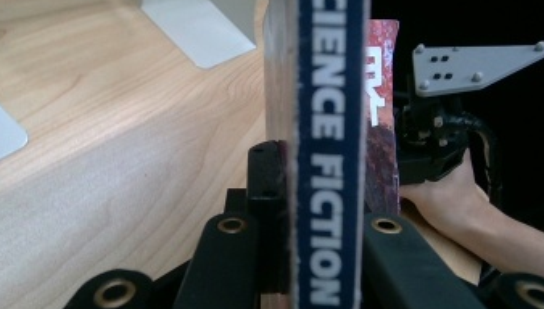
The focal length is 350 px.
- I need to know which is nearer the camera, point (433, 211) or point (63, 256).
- Point (63, 256).
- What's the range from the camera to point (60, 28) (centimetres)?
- About 27.8 cm.
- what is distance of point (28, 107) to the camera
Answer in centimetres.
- About 22.9 cm.
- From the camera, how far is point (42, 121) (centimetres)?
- About 22.8 cm.
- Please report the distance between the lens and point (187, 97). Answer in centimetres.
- About 29.9 cm.
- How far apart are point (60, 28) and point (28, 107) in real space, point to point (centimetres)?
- About 8.7 cm.
